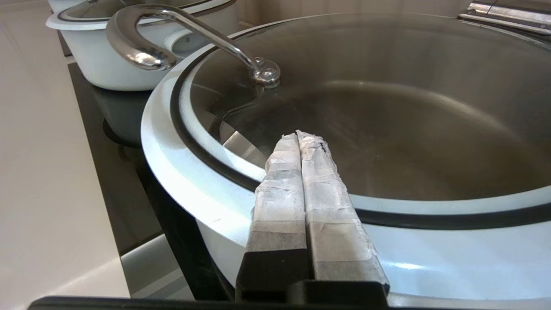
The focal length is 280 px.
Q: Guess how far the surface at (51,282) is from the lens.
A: 8.7 in
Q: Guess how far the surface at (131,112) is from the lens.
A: 17.6 in
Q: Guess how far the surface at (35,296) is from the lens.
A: 8.4 in
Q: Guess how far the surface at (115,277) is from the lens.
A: 8.8 in
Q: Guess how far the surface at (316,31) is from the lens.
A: 12.7 in
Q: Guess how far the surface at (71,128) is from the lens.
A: 16.1 in
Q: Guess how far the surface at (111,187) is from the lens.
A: 12.1 in
